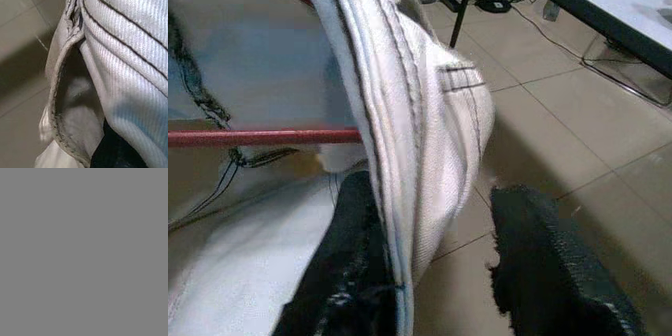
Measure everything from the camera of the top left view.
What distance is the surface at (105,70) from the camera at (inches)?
2.6 in
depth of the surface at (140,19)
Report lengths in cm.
6.2 cm
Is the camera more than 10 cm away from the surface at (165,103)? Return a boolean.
False
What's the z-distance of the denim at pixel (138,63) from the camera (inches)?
2.3 in
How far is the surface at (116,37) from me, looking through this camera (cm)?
6.4 cm
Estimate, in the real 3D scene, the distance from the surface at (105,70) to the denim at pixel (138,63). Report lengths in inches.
0.4 in
